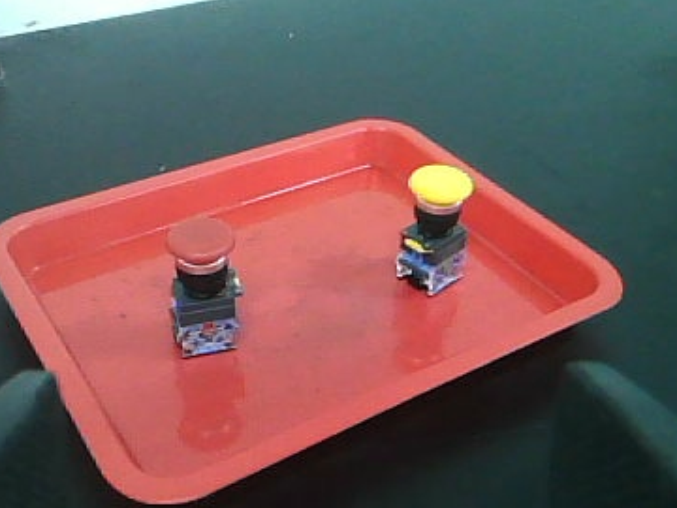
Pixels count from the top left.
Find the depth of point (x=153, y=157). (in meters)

0.728 meters

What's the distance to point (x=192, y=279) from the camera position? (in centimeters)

50.8 centimeters

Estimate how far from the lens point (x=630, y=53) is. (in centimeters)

92.8 centimeters

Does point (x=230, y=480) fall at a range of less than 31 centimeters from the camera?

no

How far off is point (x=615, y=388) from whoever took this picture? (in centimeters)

11.2 centimeters

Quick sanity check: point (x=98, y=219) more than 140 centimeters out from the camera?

no

